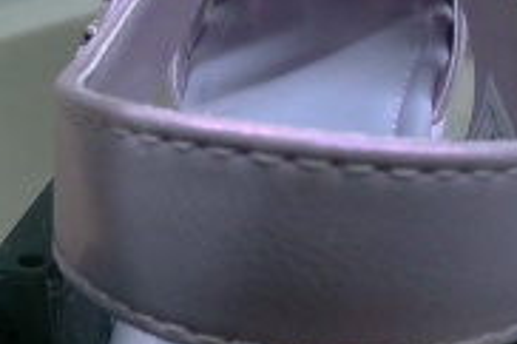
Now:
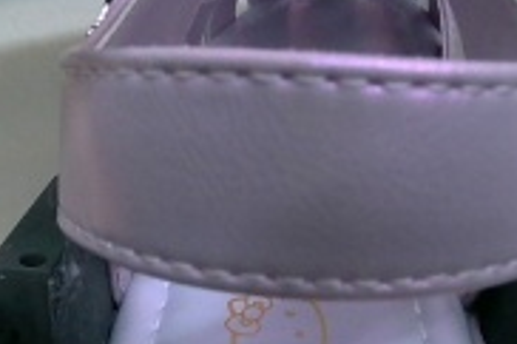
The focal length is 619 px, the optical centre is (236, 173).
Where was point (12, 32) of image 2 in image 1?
[9, 28]
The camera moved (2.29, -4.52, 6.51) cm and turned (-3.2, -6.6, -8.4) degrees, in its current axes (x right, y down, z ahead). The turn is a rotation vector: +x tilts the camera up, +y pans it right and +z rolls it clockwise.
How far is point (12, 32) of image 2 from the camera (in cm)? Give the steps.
Match in image 1: (9, 28)
Lens distortion: small
Without the rotation = (9, 28) rotated by (3.2, 6.6, 8.4) degrees = (109, -30)
Disparity in x = 109 − 12 = 97 px
Pixels from centre = 109 − 236 = -127 px
Depth = (focal length × move right − pixels from centre × move ahead) / disparity = (619 × 2.29 − (-127) × 6.51) / 97 = (1417.51 − (-826.77)) / 97 = 2244.28 / 97 = 23.1 cm
